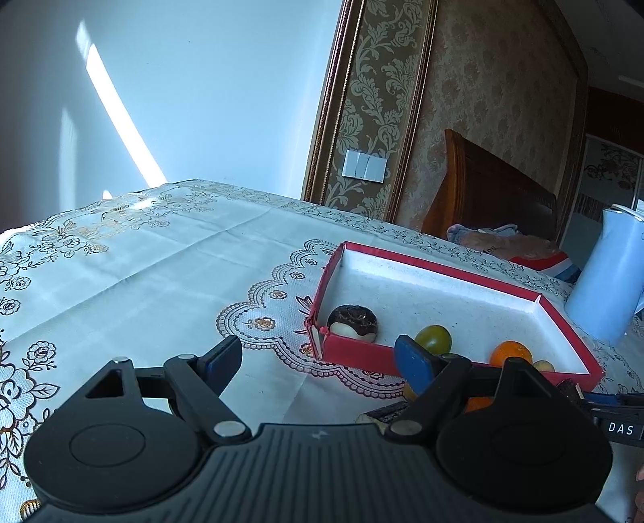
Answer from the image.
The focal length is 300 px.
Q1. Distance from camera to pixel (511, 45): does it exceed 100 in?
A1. No

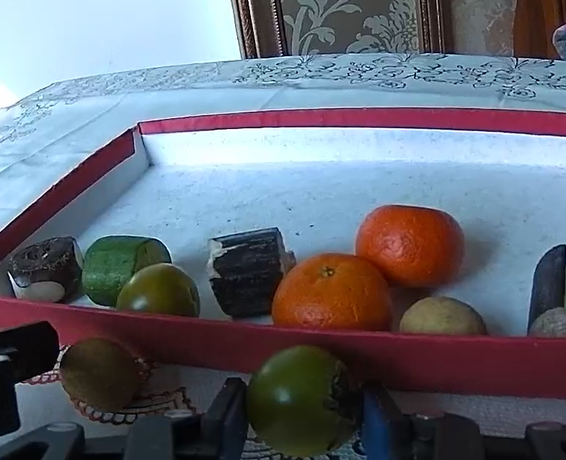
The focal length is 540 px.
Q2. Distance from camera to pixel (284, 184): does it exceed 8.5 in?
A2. Yes

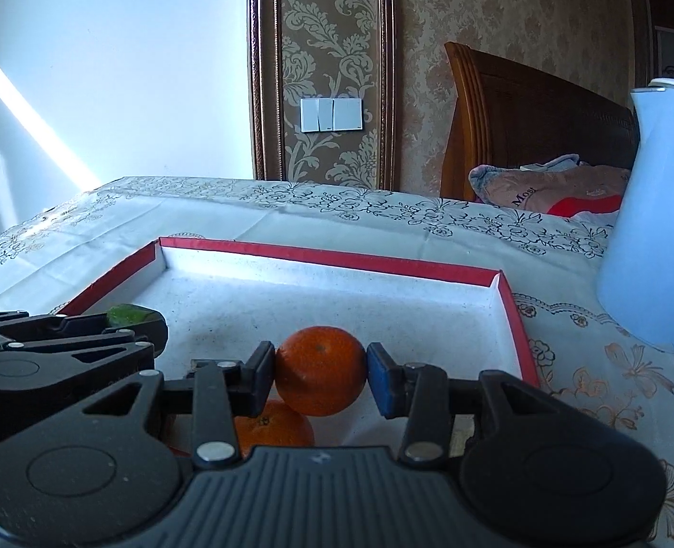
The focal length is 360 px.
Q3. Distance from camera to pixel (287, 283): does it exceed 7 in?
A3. Yes

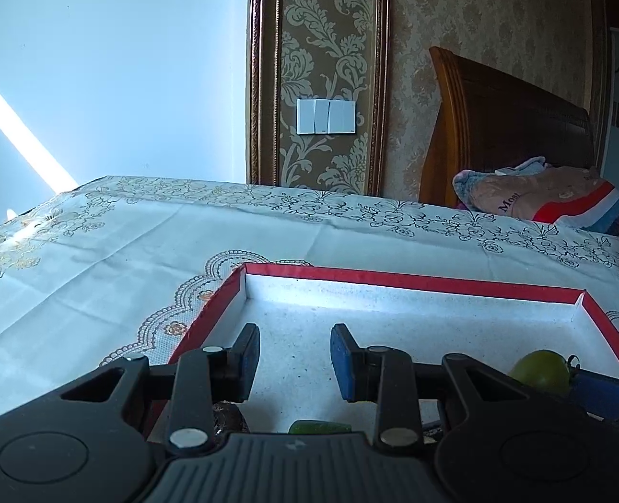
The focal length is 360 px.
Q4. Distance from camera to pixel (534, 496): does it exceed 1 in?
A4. Yes

